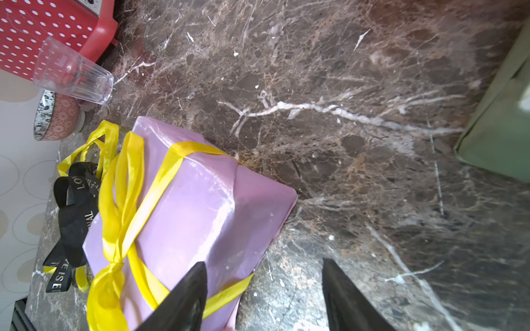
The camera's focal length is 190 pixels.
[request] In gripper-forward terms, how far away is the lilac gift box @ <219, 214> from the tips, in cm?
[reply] 1.6
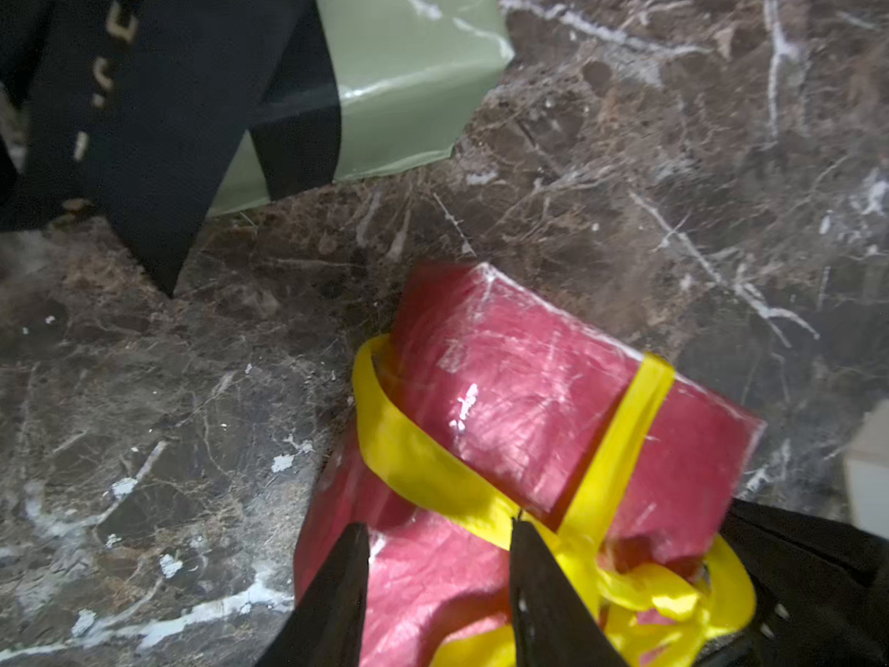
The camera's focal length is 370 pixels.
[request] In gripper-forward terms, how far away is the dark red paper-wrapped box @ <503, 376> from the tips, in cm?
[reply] 3.3
